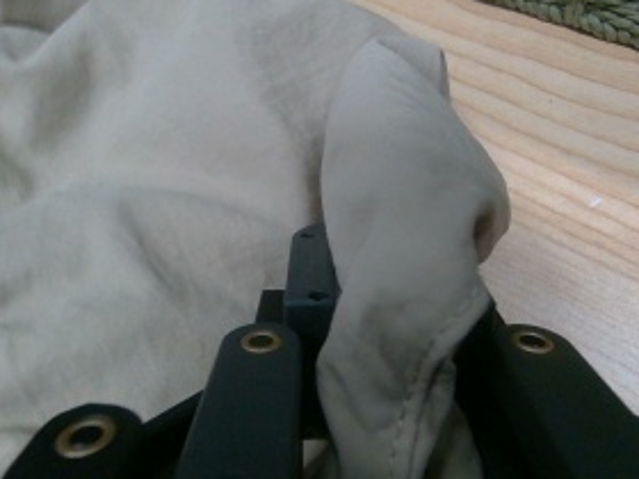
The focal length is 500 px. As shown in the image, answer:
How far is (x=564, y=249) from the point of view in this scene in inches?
4.61

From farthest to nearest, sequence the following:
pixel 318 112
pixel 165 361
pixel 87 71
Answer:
pixel 87 71 → pixel 318 112 → pixel 165 361

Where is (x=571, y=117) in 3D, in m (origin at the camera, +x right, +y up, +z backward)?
(0.069, 0.033, -0.135)

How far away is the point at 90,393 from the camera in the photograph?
89mm

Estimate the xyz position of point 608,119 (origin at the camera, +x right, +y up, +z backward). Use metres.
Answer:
(0.078, 0.032, -0.133)

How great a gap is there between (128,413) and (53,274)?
51mm

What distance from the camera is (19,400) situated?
0.284 feet

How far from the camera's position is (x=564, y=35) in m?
0.148

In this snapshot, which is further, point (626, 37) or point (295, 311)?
point (626, 37)

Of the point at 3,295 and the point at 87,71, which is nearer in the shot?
the point at 3,295

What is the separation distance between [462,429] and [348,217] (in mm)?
36

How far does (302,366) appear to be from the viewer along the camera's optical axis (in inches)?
2.70

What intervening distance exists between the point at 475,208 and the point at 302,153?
48mm

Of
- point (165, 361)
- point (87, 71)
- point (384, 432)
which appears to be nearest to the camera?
point (384, 432)

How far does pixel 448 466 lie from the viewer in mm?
71

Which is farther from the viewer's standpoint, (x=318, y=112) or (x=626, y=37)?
(x=626, y=37)

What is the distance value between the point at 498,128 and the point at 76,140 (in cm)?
11.2

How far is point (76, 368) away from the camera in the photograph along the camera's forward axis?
0.089 metres

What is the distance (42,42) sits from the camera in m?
0.150

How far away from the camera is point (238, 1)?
0.432 feet

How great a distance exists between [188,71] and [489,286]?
0.090m

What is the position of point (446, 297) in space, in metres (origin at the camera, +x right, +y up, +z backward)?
(0.017, -0.008, -0.067)

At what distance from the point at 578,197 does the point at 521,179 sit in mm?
14
